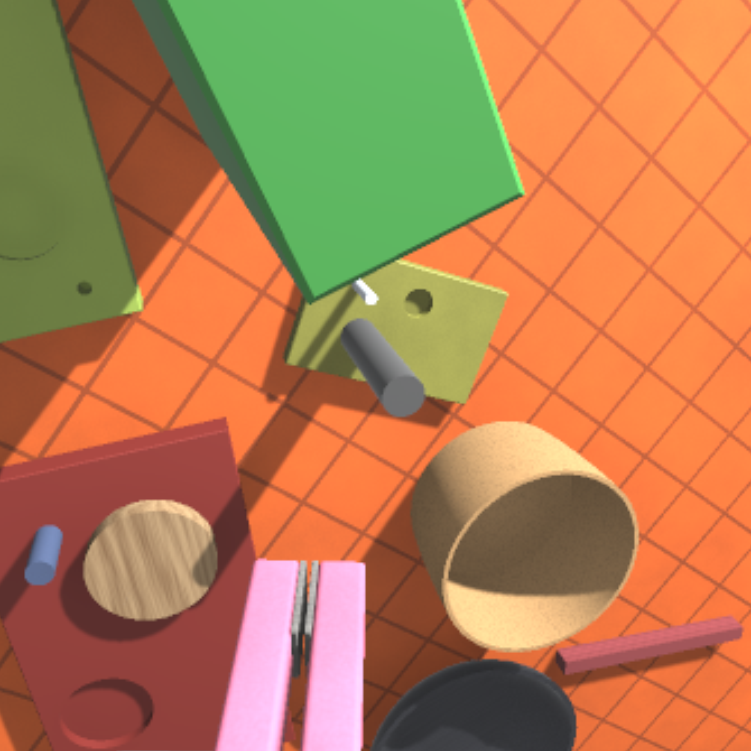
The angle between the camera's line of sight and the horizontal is 63 degrees.
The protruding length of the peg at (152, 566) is 0.8 centimeters.
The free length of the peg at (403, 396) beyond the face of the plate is 6.0 centimeters.
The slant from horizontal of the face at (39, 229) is 0 degrees.
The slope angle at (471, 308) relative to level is 0 degrees.
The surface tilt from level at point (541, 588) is 86 degrees.
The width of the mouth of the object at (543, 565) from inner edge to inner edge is 8.4 centimeters.
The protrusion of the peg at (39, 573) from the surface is 2.3 centimeters.
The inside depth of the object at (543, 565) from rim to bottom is 4.7 centimeters.
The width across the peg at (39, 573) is 1.0 centimeters.
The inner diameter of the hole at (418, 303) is 1.2 centimeters.
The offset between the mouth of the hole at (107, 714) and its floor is 0.4 centimeters.
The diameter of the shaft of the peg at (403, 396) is 1.5 centimeters.
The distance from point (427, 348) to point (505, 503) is 9.4 centimeters.
